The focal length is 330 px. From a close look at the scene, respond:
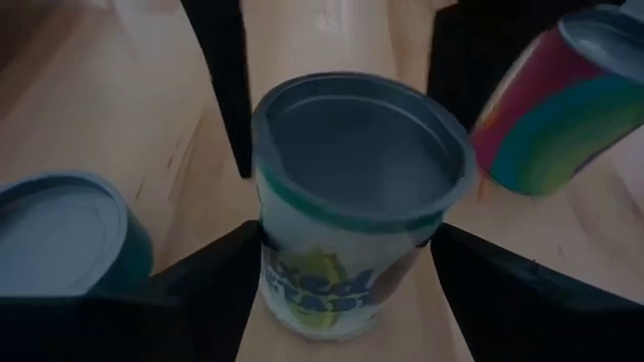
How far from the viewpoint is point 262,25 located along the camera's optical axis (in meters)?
0.266

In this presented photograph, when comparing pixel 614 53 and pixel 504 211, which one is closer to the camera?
pixel 614 53

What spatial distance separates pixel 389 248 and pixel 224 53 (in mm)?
74

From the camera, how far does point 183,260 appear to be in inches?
2.93

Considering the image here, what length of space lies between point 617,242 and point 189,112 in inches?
10.52

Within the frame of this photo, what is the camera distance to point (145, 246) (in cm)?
14.3

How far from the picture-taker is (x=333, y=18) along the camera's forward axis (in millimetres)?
284

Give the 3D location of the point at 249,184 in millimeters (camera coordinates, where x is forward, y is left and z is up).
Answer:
(179, 41, 0)

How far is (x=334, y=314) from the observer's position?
108 mm

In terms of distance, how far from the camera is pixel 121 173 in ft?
0.570

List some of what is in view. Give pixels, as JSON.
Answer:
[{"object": "white vegetable-label can", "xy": [357, 202]}]

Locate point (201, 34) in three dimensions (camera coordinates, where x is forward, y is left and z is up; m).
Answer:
(0.093, 0.035, 0.043)

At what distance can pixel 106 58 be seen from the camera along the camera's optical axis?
0.733 ft

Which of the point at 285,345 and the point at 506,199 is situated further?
the point at 506,199

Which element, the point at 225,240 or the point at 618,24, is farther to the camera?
the point at 618,24

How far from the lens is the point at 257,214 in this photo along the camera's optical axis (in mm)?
170

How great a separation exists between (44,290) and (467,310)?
0.454 ft

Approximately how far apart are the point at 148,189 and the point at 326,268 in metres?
0.125
